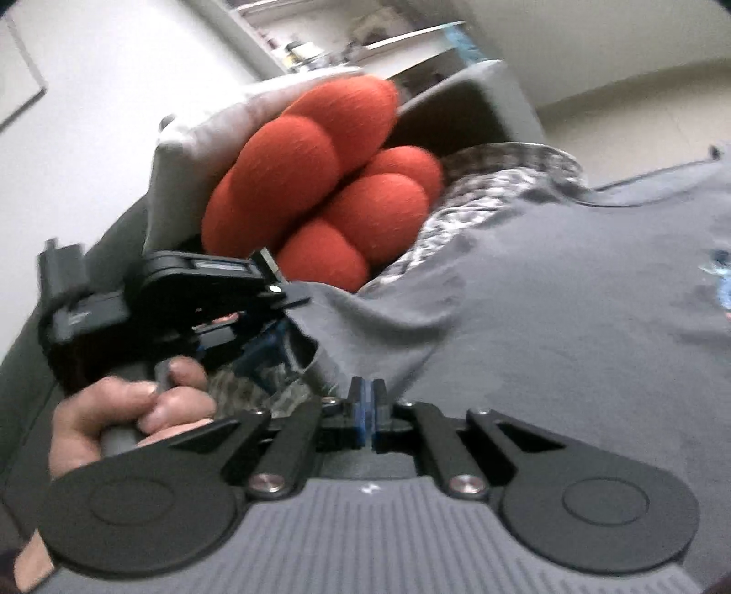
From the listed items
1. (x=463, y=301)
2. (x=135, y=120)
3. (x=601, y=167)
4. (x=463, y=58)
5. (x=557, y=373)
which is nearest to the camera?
(x=557, y=373)

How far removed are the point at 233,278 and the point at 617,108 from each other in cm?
188.4

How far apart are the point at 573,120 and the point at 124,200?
201.1cm

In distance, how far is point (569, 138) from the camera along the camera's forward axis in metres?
1.273

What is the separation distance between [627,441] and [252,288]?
21.4 cm

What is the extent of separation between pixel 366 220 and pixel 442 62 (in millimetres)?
1569

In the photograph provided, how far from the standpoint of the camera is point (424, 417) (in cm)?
9.2

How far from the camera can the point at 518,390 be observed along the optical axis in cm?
15.1

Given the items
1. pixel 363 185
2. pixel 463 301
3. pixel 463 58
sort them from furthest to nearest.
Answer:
pixel 463 58 > pixel 363 185 > pixel 463 301

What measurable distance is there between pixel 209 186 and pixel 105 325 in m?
0.359

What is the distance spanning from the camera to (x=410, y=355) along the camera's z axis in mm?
216

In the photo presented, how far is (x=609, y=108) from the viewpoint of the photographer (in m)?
1.191

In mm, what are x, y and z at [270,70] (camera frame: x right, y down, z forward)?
(-370, -892, 1039)

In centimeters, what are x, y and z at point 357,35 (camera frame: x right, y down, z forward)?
(-5.3, -145.5, 142.2)

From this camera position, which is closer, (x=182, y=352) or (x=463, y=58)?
(x=182, y=352)

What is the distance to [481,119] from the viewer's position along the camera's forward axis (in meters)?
0.431

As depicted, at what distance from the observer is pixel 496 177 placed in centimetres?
40.9

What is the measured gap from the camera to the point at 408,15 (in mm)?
1379

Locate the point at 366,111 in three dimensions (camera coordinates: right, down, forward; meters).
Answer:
(-0.001, -0.232, 0.365)

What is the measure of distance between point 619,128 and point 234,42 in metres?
1.664

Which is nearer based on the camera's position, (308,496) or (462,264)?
(308,496)

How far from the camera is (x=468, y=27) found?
1.293m

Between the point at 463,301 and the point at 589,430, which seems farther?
the point at 463,301
